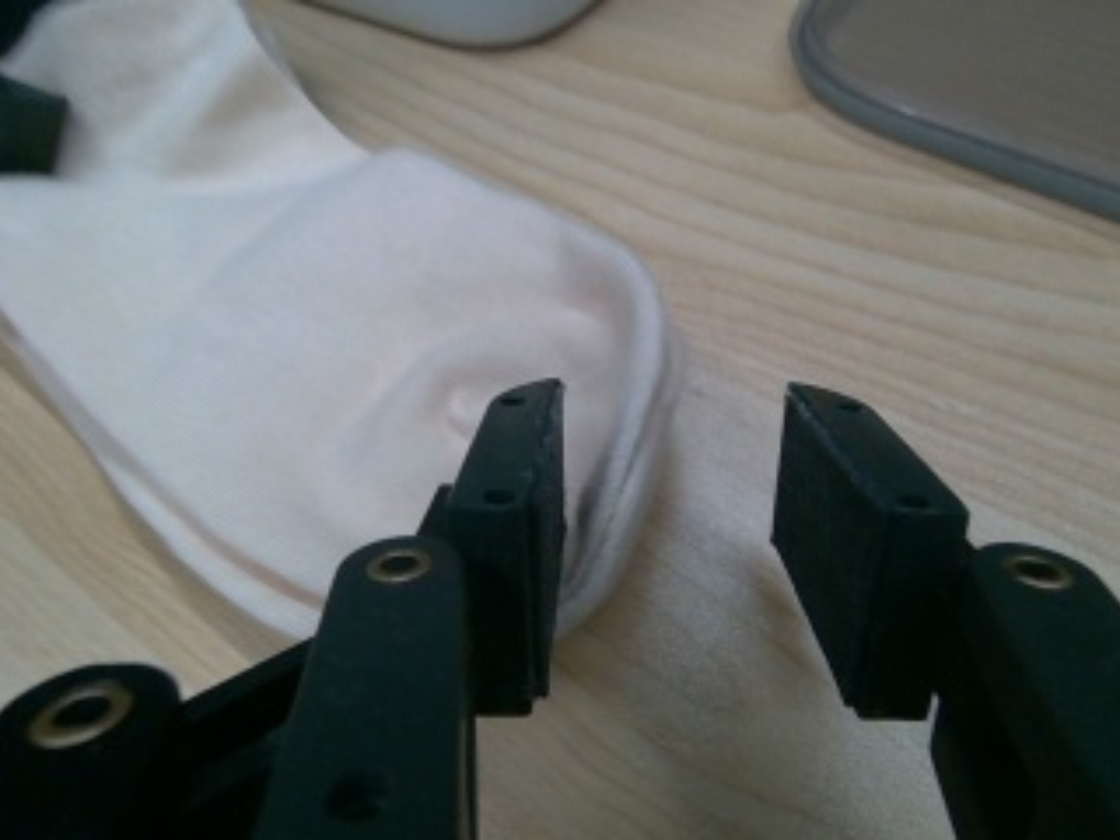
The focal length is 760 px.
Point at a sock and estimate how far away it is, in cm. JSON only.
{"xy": [274, 369], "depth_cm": 12.5}
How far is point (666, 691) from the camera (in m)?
0.107
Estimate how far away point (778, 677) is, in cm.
10.7
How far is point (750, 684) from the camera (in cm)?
10.6
